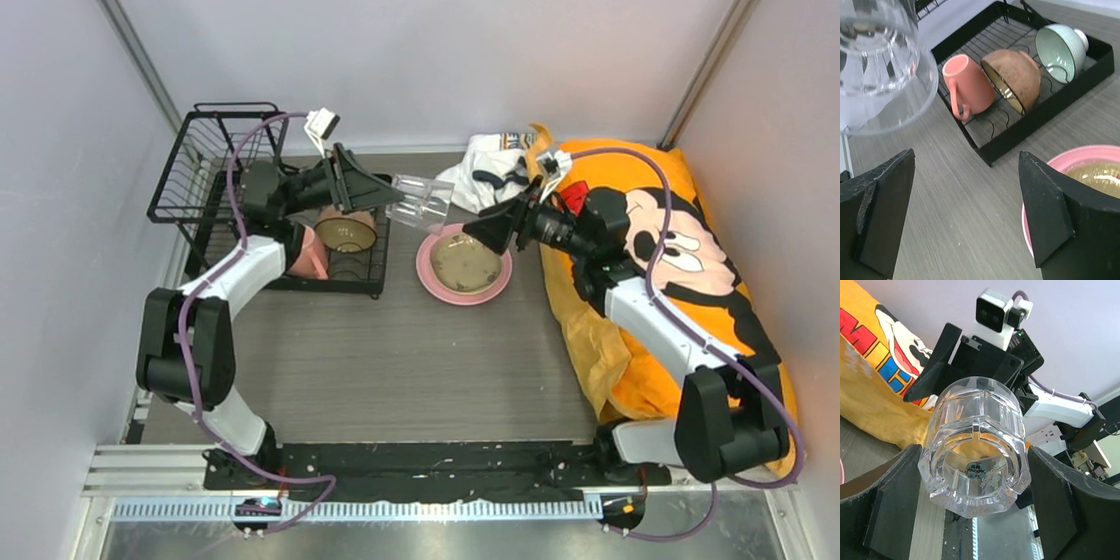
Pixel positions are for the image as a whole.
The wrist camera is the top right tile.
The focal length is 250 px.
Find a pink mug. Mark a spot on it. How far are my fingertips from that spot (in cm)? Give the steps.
Where the fingertips would meet: pixel (964, 157), depth ≈ 14.9 cm
Pink mug: pixel (968, 86), depth ≈ 47.3 cm
Forward = object depth − fingertip depth = 47.3 − 14.9 = 32.4 cm
Right of the fingertips ≈ 0.2 cm
Down from the fingertips ≈ -9.4 cm
Total distance = √(forward² + right² + down²) = √(32.4² + 0.2² + (-9.4)²) = 33.7 cm
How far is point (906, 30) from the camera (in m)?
0.13
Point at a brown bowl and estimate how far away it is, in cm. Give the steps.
Pixel: (1014, 79)
Edges: (997, 50), (1035, 101)
Span in the image = √((1035 − 997)² + (101 − 50)²) = 64 px
True span ≈ 10.5 cm
Distance from the camera = focal length × true span / span in the image = 250 × 10.5 / 64 = 41.0 cm
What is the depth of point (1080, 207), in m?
0.07
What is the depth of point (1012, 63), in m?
0.40
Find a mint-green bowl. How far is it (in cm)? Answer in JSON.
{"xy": [1061, 44], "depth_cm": 44.2}
